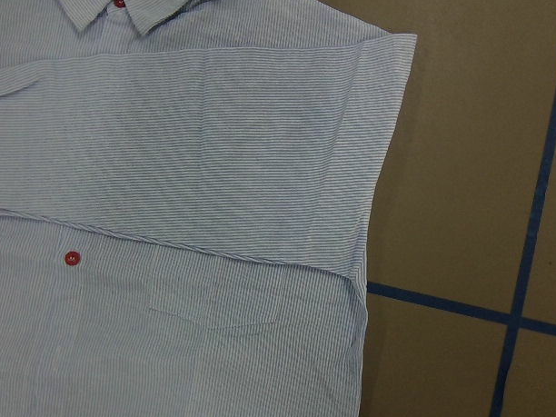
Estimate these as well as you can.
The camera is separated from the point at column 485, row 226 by 37.5 centimetres.
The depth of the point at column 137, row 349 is 35.8 centimetres.
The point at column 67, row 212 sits 37.4 centimetres from the camera.
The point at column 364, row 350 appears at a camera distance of 36.9 centimetres.
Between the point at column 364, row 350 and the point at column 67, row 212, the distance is 29.0 centimetres.
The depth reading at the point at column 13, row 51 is 38.6 centimetres.
